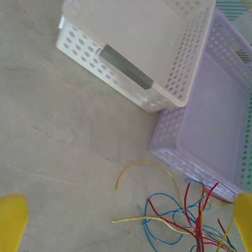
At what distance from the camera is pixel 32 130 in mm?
268

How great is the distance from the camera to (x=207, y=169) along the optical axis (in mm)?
299

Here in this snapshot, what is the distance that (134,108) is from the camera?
14.08 inches

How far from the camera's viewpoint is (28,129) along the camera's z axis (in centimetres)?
26.5

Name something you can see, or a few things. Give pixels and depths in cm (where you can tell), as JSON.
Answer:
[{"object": "lone yellow strand", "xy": [143, 163]}, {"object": "worktop", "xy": [27, 105], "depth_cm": 27.1}, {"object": "white perforated basket", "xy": [122, 78], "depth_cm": 29.7}, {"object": "lilac perforated basket", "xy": [184, 158], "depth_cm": 28.6}]

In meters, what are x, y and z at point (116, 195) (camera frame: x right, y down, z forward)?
(-0.014, 0.104, 0.309)

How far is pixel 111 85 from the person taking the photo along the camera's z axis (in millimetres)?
337

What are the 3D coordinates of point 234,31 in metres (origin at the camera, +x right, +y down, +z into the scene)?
(0.236, -0.205, 0.440)

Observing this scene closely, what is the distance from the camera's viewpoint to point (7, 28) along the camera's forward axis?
27.8 centimetres

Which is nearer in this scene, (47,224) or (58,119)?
(47,224)

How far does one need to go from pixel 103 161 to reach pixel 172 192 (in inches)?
5.65

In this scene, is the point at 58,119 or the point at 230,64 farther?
the point at 230,64

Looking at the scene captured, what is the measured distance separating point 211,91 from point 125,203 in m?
0.329

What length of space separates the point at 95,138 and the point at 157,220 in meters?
0.170

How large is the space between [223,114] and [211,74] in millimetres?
101

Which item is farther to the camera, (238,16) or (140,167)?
(238,16)

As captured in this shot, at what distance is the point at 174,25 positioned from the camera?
18.09 inches

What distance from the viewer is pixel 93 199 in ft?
0.951
